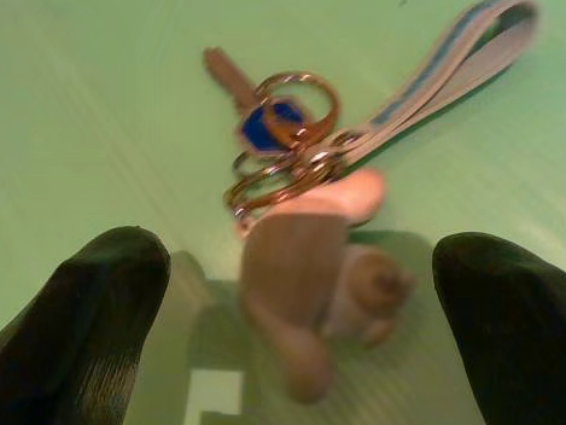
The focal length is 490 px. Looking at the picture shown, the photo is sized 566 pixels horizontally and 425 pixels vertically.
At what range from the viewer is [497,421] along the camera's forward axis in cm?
8.4

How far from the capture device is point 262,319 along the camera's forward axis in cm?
11.3

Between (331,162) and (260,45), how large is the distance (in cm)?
6.0

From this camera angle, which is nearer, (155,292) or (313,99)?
(155,292)

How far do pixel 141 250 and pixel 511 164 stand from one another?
0.10m

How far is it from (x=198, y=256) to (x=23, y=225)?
6.4cm

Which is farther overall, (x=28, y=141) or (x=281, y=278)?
(x=28, y=141)

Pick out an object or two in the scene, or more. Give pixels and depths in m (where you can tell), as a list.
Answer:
- striped strap (442,68): 0.137 m
- keyring (283,140)
- tan charm (308,272): 0.112 m

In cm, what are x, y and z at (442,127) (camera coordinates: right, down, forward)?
(4.6, -2.5, 14.3)

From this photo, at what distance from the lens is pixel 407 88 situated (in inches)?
5.42

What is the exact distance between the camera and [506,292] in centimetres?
7.7

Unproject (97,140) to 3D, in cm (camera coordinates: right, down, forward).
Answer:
(-6.4, -2.5, 16.5)

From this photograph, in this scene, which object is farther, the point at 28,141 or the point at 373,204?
the point at 28,141

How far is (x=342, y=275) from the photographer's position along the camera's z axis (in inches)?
4.44

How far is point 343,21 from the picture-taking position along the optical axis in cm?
16.7

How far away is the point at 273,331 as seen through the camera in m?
0.11

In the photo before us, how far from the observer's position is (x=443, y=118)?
144 mm

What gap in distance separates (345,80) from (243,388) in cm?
9.6
